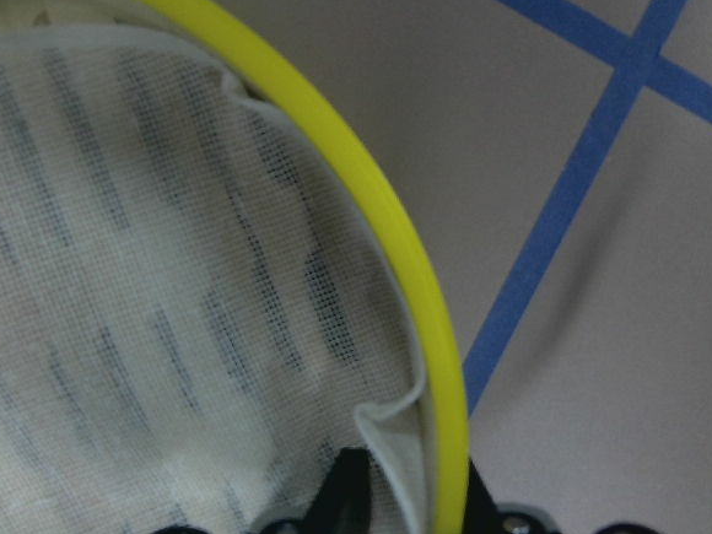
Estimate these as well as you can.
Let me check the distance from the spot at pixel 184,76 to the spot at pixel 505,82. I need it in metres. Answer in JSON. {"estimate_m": 0.090}
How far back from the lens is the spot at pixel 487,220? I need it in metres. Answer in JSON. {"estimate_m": 0.171}
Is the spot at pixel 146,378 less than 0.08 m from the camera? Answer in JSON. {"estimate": false}
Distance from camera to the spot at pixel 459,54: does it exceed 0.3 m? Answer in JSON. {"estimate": false}
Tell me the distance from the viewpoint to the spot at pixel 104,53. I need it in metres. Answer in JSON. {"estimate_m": 0.145}
